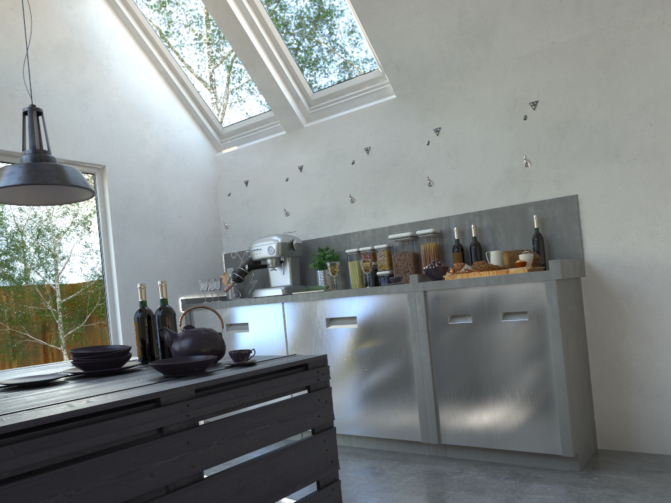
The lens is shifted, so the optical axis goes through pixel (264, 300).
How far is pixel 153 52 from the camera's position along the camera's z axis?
4.61 m

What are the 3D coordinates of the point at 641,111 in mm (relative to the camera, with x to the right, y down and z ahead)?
(2042, -1022, 3092)

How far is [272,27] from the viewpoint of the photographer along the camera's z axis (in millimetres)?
4111

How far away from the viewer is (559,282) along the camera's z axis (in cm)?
294

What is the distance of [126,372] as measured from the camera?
2177mm

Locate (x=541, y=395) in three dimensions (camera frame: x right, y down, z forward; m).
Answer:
(1.44, 0.49, 2.99)

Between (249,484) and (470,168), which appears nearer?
(249,484)

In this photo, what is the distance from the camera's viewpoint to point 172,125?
4791mm

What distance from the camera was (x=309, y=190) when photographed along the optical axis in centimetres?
451

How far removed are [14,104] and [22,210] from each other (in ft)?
2.25

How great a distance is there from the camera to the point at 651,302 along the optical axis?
10.2 feet

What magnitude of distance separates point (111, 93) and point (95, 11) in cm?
60

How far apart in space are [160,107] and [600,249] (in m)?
3.37

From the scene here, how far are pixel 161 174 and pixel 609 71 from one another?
3.13 metres

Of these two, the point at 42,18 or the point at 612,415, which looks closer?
the point at 612,415

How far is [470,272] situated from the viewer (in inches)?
128

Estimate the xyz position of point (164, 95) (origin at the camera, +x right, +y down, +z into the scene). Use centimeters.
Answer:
(-81, -169, 474)

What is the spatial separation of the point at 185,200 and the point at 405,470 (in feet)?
9.24

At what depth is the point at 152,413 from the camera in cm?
152

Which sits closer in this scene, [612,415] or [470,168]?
[612,415]

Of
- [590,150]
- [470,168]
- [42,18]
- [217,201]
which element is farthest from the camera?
[217,201]

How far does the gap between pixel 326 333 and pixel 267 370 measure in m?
1.96

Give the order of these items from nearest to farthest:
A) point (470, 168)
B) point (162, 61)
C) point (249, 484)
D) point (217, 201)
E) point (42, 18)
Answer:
point (249, 484), point (470, 168), point (42, 18), point (162, 61), point (217, 201)
